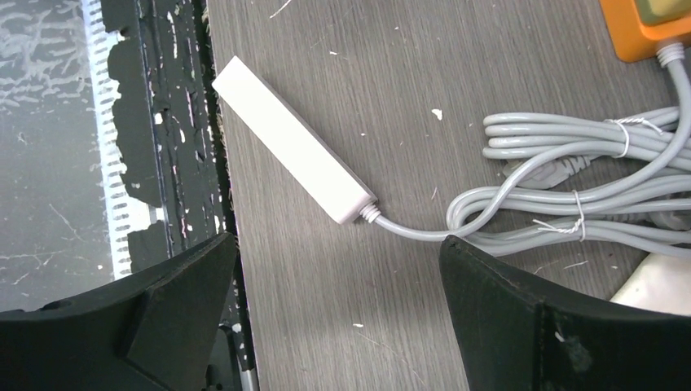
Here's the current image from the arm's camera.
Prompt: how far is it the spot at pixel (377,223) to the spot at pixel (305,37)
Report lengths in cm. Leave out the unit.
Response: 18.2

Prompt: From this vantage point, how far off is the spot at pixel (308,330) in cm? Leave out the unit.
Response: 29.8

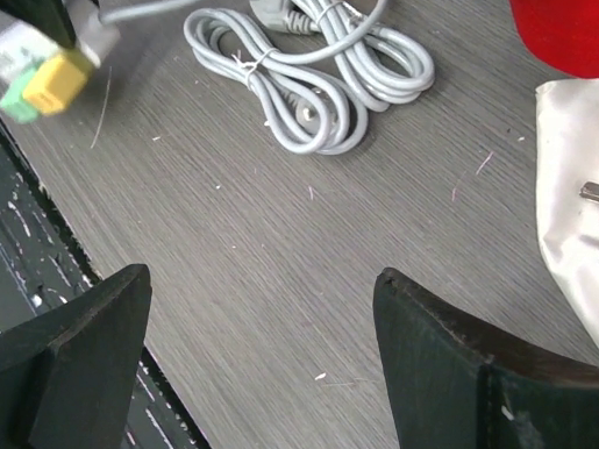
Prompt: how far is it the spot at pixel (337,433) to the spot at pixel (206,134)
Report lengths in cm. Leave out the unit.
Response: 23.9

Prompt: From this vantage point, how far off is the spot at pixel (337,433) in cm? Leave out the unit.
Response: 32.2

